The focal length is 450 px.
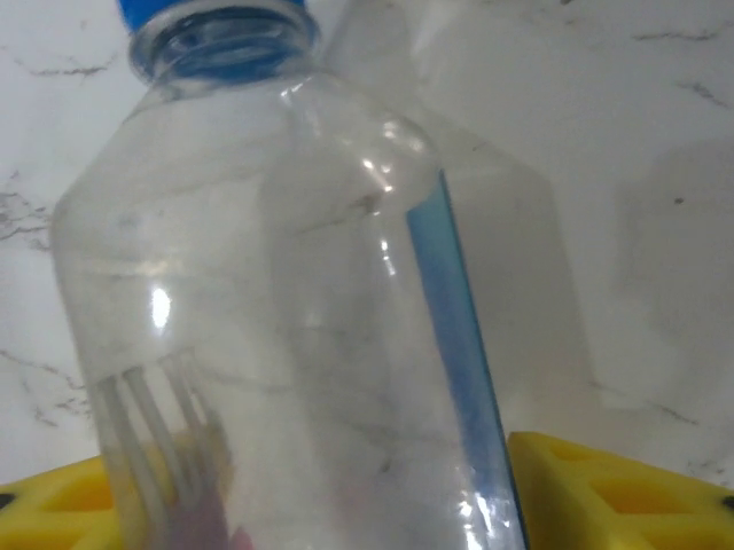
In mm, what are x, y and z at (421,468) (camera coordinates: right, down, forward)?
(13, 43, 103)

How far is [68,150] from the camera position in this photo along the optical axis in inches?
4.25

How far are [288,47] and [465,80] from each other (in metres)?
0.039

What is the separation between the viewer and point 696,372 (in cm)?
9.8

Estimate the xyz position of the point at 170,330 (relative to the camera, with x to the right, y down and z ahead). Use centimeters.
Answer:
(-4.6, 1.2, 10.4)

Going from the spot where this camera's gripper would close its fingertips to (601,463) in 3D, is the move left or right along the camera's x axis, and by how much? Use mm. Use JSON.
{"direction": "right", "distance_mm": 38}

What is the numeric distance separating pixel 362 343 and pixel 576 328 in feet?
0.156

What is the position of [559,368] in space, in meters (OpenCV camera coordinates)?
(0.043, 0.020, 0.101)

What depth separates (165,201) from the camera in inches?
4.00

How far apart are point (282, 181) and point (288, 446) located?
0.061 meters

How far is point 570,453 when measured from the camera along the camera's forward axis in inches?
3.10

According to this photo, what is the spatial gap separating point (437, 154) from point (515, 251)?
0.028 m

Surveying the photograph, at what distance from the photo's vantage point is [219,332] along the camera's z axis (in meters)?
0.104

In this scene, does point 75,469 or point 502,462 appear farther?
point 502,462

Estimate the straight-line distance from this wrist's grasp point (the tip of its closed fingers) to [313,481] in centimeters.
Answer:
2.1

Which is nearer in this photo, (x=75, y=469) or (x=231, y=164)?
(x=75, y=469)

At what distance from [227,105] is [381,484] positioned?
0.092 metres

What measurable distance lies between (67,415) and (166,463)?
56mm

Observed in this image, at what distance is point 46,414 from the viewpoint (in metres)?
0.112

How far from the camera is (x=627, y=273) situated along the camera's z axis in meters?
0.098

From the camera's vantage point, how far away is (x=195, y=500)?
0.246ft

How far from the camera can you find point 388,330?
102mm

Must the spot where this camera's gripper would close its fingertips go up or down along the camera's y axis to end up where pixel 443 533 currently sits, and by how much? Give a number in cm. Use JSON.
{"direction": "down", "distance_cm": 2.2}

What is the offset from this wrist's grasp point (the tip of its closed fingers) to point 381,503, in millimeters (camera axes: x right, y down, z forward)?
(3, 16, 11)
